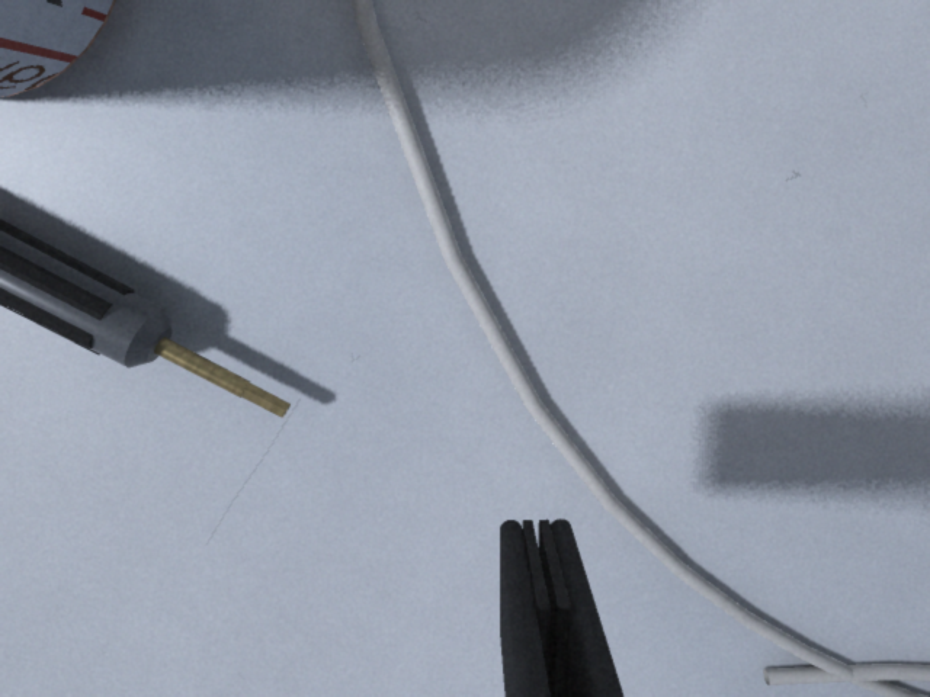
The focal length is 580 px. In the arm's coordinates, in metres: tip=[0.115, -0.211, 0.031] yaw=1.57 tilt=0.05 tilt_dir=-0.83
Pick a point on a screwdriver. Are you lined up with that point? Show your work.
Screwdriver: at (102, 312)
Going straight down, the gripper lands at: (517, 437)
Gap right in the image ≈ -0.083 m
Gap up in the image ≈ 0.035 m
Image right, in the arm's axes = (cos(yaw), sin(yaw)) = (cos(1.57), sin(1.57)) = (0.001, 1.000)
Image up, in the arm's axes = (-sin(yaw), cos(yaw)) = (-1.000, 0.001)
Move = gap right × image right + gap up × image up = -0.083 × (0.001, 1.000) + 0.035 × (-1.000, 0.001) = (-0.035, -0.083) m
Target = tip + move = (0.115, -0.211) + (-0.035, -0.083) = (0.080, -0.294) m
Length of the move = √((-0.035)² + (-0.083)²) = 0.090 m
Lined up (within 0.02 m)? 0.090 ≥ 0.02, so no
